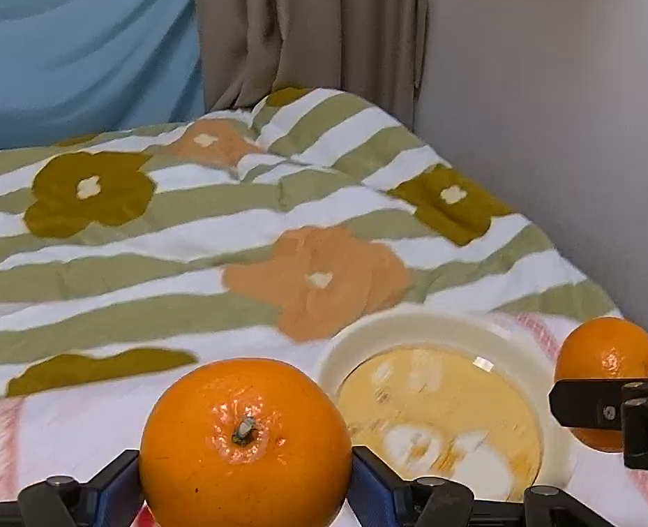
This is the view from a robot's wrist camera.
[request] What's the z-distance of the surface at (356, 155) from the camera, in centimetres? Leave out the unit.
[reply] 112.2
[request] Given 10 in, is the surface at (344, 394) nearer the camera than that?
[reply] no
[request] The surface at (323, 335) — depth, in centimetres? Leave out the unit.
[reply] 69.8
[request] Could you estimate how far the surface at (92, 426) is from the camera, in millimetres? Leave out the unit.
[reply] 334
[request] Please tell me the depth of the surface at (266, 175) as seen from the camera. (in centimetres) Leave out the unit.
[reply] 98.0
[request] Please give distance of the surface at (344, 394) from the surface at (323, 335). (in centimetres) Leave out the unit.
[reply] 32.3
